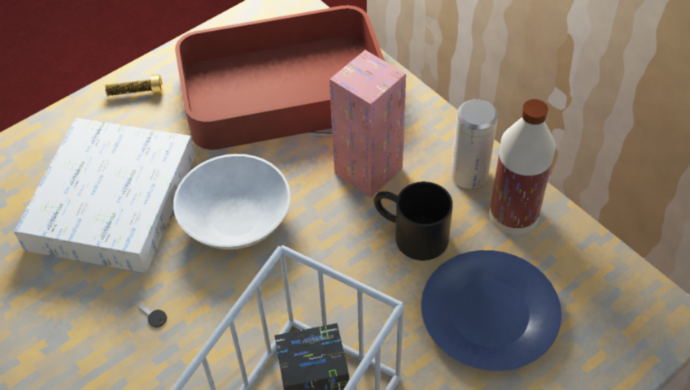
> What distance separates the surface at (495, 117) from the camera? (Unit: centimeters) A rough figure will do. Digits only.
120
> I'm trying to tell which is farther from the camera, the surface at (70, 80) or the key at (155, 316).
surface at (70, 80)
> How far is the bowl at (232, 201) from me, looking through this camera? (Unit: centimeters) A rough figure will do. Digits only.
129
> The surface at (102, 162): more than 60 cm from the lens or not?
Yes.
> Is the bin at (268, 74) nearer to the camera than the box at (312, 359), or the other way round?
box
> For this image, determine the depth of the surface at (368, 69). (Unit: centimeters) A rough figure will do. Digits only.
118
